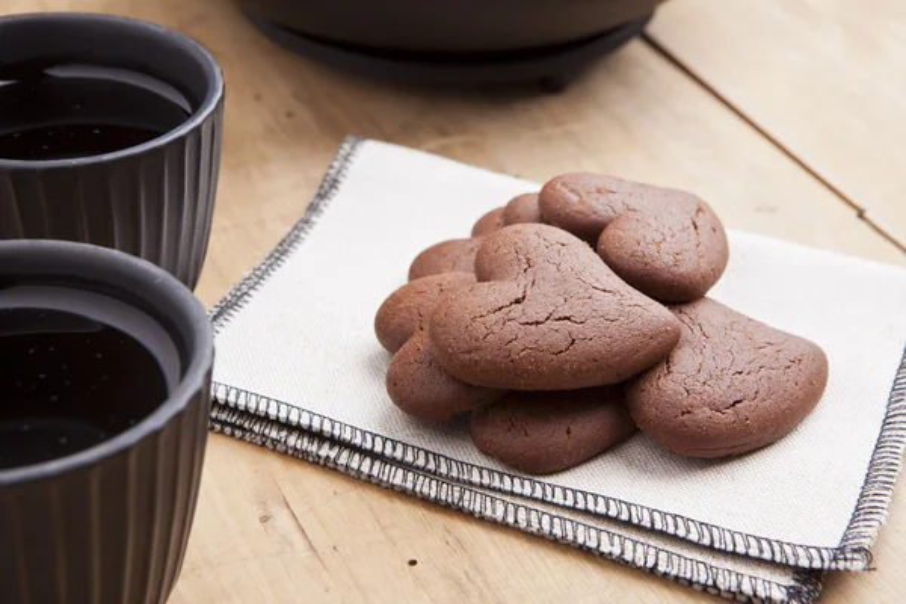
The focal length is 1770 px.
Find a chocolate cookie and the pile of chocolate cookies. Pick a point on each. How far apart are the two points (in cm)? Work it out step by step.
Chocolate cookie: pixel (547, 316), depth ≈ 46.3 cm
Pile of chocolate cookies: pixel (592, 332), depth ≈ 46.0 cm
Difference across the image ≈ 1.2 cm
Depth difference = 46.3 - 46.0 = 0.3 cm
Straight-line distance = sqrt(difference across the image^2 + depth difference^2) = sqrt(1.2^2 + 0.3^2) = 1.2 cm
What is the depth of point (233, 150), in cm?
61.2
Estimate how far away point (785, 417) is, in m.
0.475
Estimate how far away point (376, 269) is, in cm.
54.7
